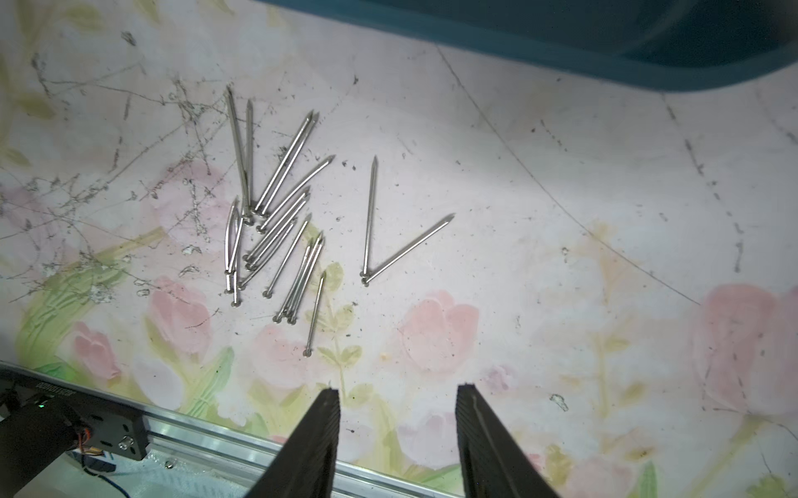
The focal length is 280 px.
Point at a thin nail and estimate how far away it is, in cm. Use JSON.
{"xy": [425, 235], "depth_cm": 18.0}
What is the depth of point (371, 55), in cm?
14.9
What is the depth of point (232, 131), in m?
0.173
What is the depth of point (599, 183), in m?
0.153
